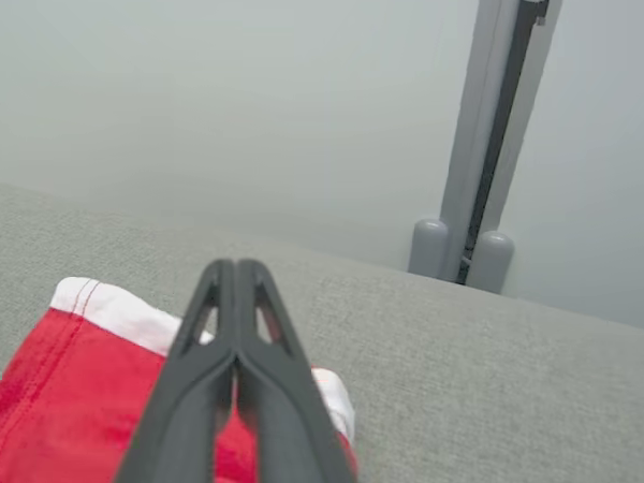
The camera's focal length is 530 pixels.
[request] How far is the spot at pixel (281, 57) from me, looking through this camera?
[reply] about 60.8 centimeters
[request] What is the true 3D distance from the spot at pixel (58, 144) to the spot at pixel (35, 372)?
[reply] about 71.9 centimeters
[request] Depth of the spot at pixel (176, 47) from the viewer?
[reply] about 64.7 centimeters
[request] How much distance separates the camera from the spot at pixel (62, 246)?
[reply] about 38.9 centimeters
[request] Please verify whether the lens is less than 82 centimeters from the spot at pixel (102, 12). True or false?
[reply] true
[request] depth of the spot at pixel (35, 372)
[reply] about 20.8 centimeters
